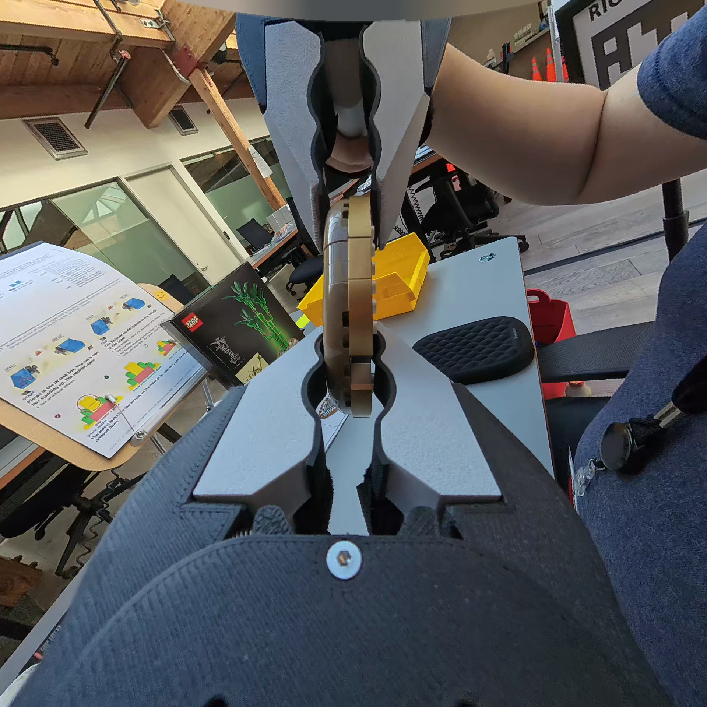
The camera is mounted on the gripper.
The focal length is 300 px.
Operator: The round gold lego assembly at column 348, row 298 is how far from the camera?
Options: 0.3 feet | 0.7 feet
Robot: 0.3 feet
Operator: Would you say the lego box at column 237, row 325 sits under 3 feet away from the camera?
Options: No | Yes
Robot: Yes
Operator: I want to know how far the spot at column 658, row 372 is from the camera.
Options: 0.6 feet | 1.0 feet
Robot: 0.6 feet
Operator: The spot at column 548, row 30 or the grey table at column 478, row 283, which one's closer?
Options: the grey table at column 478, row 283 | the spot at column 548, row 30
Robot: the grey table at column 478, row 283
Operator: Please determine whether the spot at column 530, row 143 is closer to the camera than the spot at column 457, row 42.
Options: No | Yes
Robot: Yes
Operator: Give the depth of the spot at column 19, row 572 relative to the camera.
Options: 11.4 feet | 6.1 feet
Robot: 6.1 feet
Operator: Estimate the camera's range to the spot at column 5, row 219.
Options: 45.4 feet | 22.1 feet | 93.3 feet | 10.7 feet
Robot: 10.7 feet
